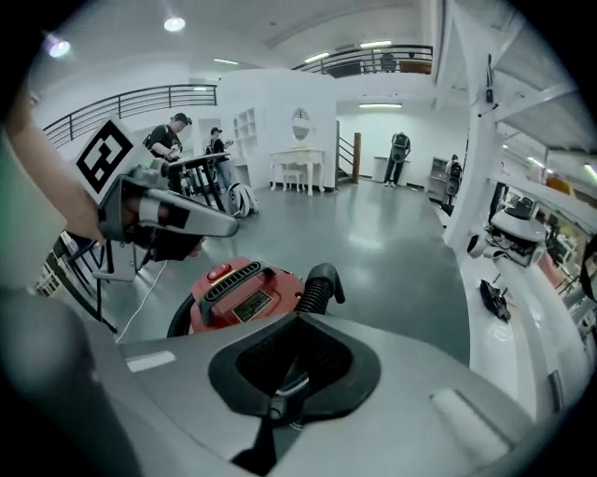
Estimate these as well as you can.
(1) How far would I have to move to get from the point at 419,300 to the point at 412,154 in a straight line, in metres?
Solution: ~4.524m
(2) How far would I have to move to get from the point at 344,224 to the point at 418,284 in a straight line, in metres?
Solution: ~0.844m
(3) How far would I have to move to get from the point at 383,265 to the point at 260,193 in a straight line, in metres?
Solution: ~2.517m
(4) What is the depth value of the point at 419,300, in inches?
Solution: ~22.8in
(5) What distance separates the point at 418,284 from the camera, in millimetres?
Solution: ~665mm
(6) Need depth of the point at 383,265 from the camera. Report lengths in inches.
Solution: ~32.7in
